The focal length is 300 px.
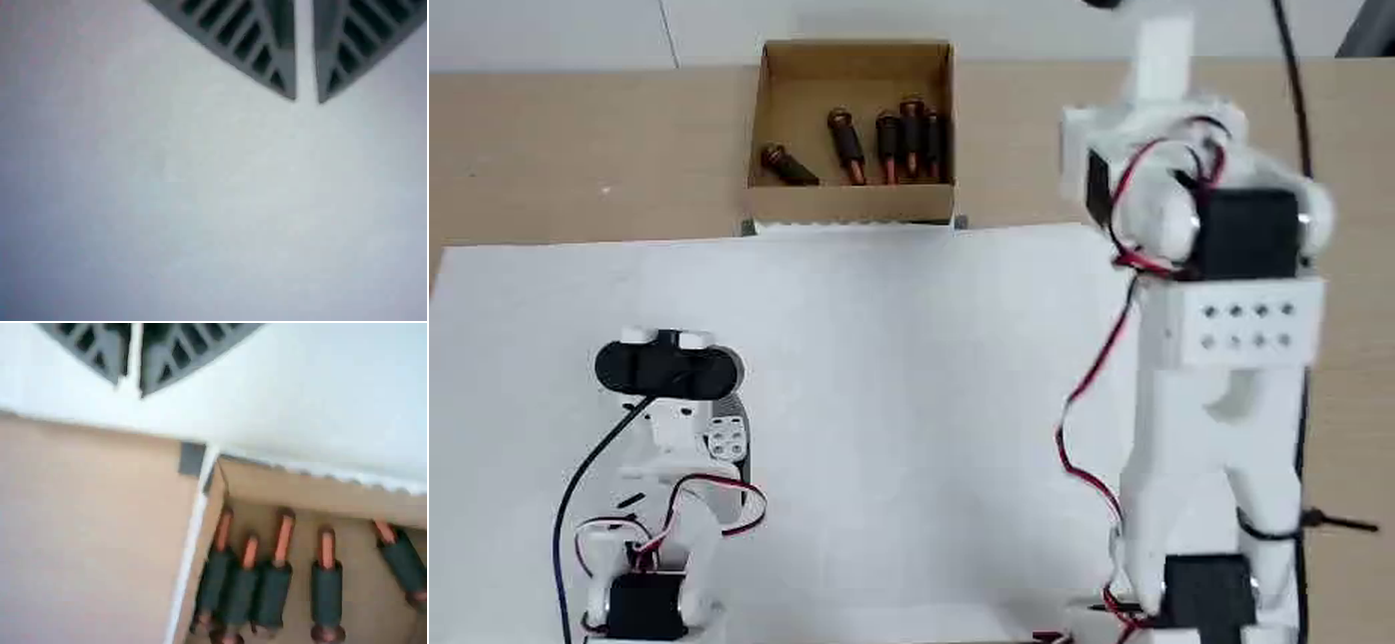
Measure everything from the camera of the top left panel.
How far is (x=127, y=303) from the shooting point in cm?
18.1

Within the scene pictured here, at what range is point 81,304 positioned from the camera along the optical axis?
182mm
